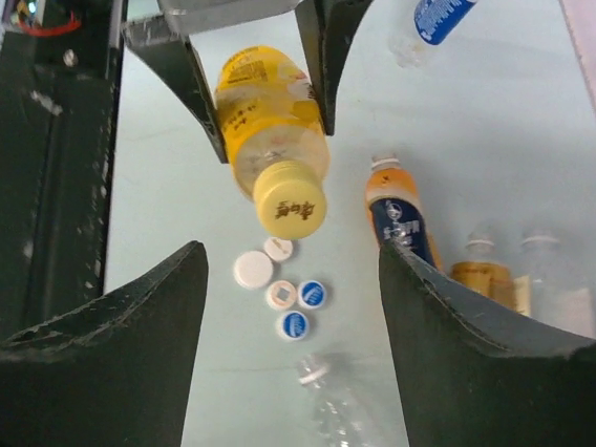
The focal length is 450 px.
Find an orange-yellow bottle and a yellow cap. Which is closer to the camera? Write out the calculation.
Orange-yellow bottle: pixel (392, 203), depth ≈ 48.0 cm
Yellow cap: pixel (288, 192), depth ≈ 18.6 cm
Compare the depths: 18.6 < 48.0
Answer: yellow cap
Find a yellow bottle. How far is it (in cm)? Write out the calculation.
Position in the image: (265, 105)
Endpoints: (228, 156), (322, 129)
Span in the image = √((322 − 228)² + (156 − 129)²) = 98 px
True span ≈ 4.9 cm
Distance = focal length × true span ÷ span in the image = 450 × 4.9 ÷ 98 = 22.5 cm
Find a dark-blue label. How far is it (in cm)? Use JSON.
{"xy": [442, 8], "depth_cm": 52.5}
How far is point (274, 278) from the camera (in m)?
0.475
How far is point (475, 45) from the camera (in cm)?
68.5
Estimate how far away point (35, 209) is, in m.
0.431
